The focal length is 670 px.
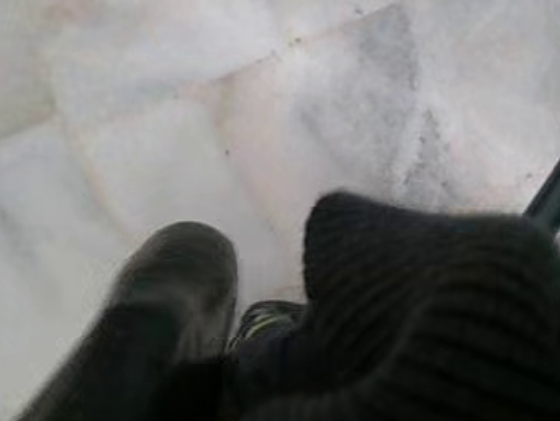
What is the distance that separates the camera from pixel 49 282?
738 millimetres

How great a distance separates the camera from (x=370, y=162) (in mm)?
725

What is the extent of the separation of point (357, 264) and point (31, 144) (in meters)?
0.753

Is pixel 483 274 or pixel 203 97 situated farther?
pixel 203 97

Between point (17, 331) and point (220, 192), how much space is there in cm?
26.2

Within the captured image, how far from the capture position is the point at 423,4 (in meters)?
0.745

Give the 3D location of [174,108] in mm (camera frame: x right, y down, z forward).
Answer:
(-116, -112, 755)

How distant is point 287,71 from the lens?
2.455 ft

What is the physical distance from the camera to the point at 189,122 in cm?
75.1

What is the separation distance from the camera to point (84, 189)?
2.464 ft

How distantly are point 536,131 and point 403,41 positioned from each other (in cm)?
17.9

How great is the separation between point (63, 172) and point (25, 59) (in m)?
0.141

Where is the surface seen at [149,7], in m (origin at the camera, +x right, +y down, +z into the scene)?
(-0.147, -0.231, 0.780)

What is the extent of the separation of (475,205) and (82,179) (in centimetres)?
43.0

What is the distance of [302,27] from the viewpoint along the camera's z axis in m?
0.755

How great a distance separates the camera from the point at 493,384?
66 millimetres

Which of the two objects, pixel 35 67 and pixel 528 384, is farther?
pixel 35 67

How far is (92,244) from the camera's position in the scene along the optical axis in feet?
2.425

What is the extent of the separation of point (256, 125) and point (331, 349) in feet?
2.221

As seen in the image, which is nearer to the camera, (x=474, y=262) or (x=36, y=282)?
(x=474, y=262)

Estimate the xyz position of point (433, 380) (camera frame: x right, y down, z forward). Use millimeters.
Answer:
(16, 18, 68)
